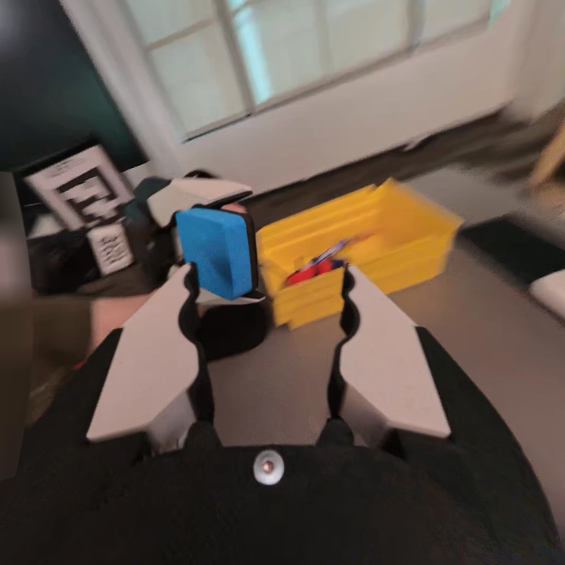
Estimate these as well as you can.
less depth (the surface at (551, 91) vs the block located at (217, 251)):
the block located at (217, 251)
distance between the surface at (462, 279) and the surface at (233, 379):
41 centimetres
the framed black-and-white tag located at (74, 190) z distance from camera:
70 centimetres
the surface at (385, 361) distance from viewpoint:
8 centimetres
spatial distance the block located at (217, 251) to the framed black-and-white tag located at (74, 190):
80 centimetres
